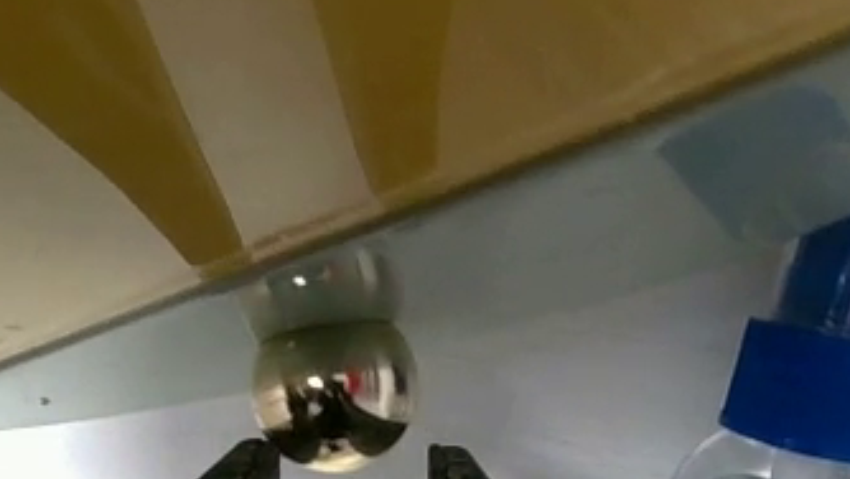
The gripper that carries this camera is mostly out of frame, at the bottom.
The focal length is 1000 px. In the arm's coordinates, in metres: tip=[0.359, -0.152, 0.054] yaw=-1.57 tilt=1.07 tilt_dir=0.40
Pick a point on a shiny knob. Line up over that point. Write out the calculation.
Shiny knob: at (334, 386)
Where the gripper would land: (349, 468)
Offset right in the picture ≈ 0.010 m
Offset up in the picture ≈ 0.012 m
Picture right, in the arm's axes = (cos(yaw), sin(yaw)) = (cos(-1.57), sin(-1.57)) = (0.001, -1.000)
Picture up, in the arm's axes = (-sin(yaw), cos(yaw)) = (1.000, 0.001)
Move = offset right * picture right + offset up * picture up = 0.010 * (0.001, -1.000) + 0.012 * (1.000, 0.001) = (0.012, -0.010) m
Goal = tip + move = (0.359, -0.152) + (0.012, -0.010) = (0.371, -0.162) m
Distance to move = sqrt(0.012^2 + (-0.010)^2) = 0.016 m
Lined up already (within 0.02 m)? 0.016 < 0.02, so yes
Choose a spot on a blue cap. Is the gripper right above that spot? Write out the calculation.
Blue cap: at (820, 396)
Where the gripper would land: (349, 468)
Offset right in the picture ≈ 0.062 m
Offset up in the picture ≈ 0.011 m
Picture right, in the arm's axes = (cos(yaw), sin(yaw)) = (cos(-1.57), sin(-1.57)) = (0.001, -1.000)
Picture up, in the arm's axes = (-sin(yaw), cos(yaw)) = (1.000, 0.001)
Move = offset right * picture right + offset up * picture up = 0.062 * (0.001, -1.000) + 0.011 * (1.000, 0.001) = (0.011, -0.062) m
Goal = tip + move = (0.359, -0.152) + (0.011, -0.062) = (0.370, -0.214) m
Distance to move = sqrt(0.011^2 + (-0.062)^2) = 0.063 m
Lined up (within 0.02 m)? 0.063 >= 0.02, so no
